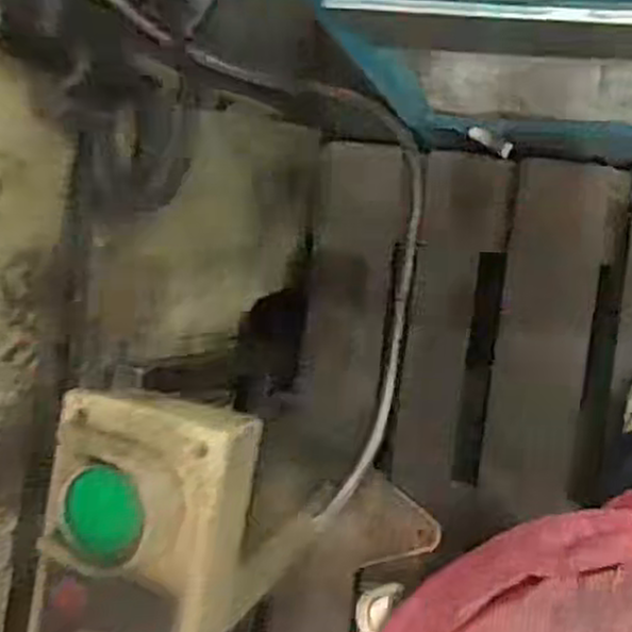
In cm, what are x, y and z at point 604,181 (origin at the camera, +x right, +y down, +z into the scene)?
(46.2, -21.5, 127.4)

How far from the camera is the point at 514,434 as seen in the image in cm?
133.2

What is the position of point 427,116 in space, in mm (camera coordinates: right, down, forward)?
(180, -314, 1306)

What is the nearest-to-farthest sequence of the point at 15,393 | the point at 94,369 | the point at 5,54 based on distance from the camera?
the point at 5,54
the point at 15,393
the point at 94,369

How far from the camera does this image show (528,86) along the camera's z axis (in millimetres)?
1260

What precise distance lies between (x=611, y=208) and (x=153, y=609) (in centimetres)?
96.0

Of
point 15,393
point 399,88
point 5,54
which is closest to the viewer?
point 5,54

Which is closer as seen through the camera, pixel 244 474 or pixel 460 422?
pixel 244 474

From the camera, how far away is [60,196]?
2.193 ft

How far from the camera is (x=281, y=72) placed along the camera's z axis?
1.506 m

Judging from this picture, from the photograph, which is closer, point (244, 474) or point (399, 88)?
point (244, 474)

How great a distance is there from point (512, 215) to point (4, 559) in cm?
92.9

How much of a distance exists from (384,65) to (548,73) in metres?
0.251

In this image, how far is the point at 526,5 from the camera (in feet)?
2.266

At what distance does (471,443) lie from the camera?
1346 mm

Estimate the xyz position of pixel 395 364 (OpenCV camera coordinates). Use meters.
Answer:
(0.138, 0.083, 1.385)

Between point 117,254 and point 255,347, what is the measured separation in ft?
1.910

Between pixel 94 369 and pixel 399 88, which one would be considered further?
pixel 399 88

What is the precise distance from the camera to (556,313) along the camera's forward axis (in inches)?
51.72

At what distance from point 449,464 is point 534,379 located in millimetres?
202

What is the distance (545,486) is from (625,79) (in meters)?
0.653

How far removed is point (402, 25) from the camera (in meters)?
1.229

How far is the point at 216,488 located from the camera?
0.625m
